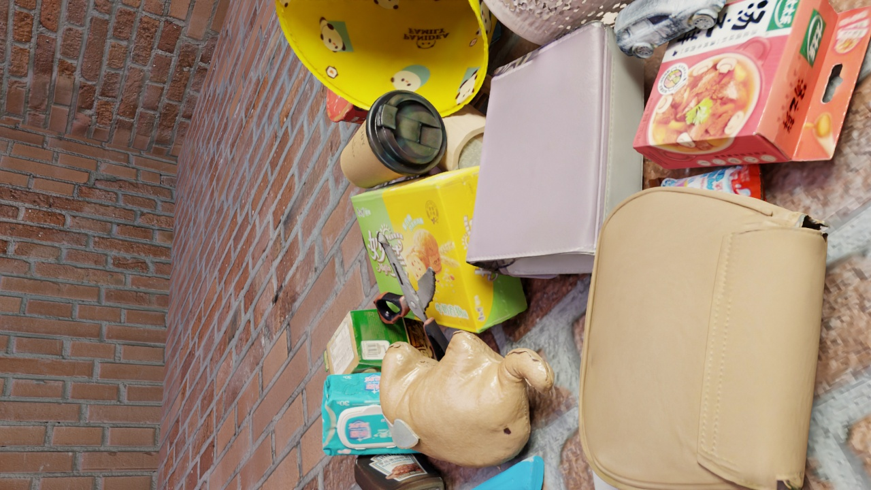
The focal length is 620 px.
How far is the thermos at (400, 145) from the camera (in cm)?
69.7
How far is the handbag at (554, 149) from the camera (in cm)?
56.1
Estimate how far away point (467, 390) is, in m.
0.573
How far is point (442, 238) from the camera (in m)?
0.662
